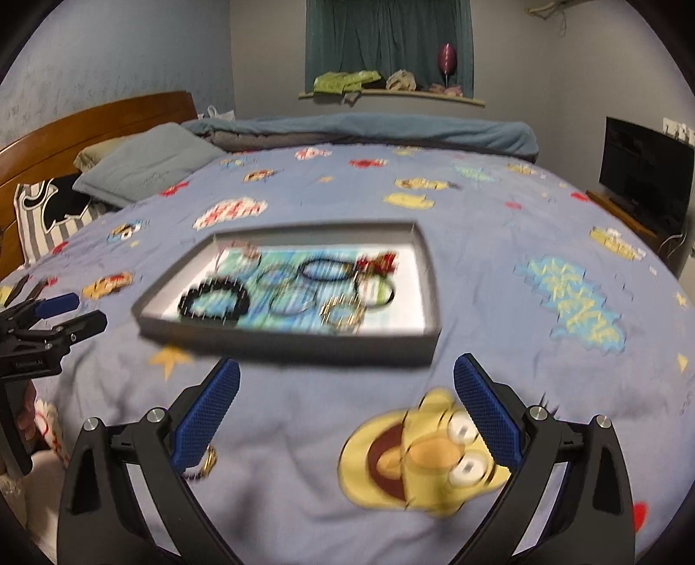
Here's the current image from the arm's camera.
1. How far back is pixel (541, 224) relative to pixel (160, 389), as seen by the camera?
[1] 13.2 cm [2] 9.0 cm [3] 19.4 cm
3
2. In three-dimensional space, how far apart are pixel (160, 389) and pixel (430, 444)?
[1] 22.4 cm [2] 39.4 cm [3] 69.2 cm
1
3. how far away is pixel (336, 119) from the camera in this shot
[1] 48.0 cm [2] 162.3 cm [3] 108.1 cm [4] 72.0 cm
3
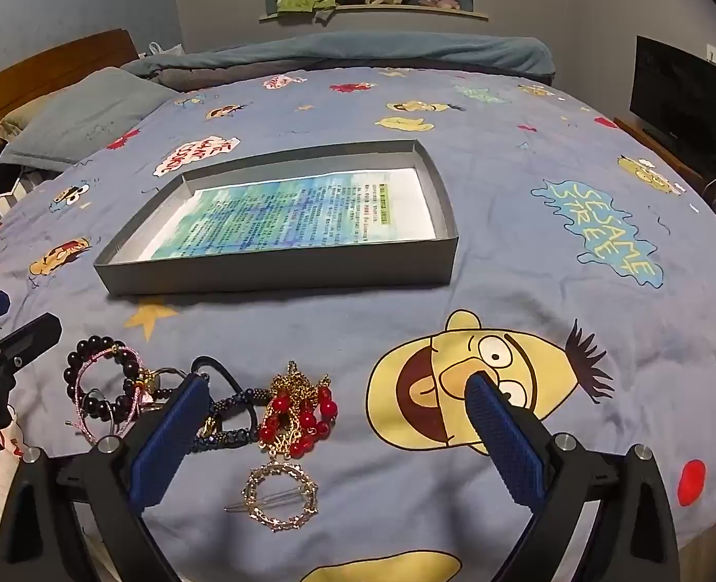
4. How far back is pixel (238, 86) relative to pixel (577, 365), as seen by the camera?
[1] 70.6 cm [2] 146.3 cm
1
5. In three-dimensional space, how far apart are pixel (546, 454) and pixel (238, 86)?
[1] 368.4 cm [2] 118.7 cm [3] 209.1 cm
2
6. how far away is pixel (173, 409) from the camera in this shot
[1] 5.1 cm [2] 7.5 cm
2
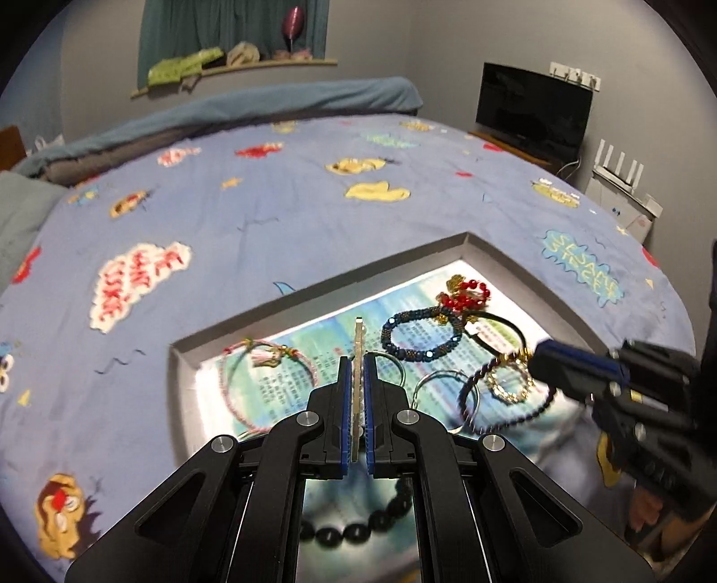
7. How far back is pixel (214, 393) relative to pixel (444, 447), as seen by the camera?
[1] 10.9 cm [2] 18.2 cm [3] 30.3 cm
1
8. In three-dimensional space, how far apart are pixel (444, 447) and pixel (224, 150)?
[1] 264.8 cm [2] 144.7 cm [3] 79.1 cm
3
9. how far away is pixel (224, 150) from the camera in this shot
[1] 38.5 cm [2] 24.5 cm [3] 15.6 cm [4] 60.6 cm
4
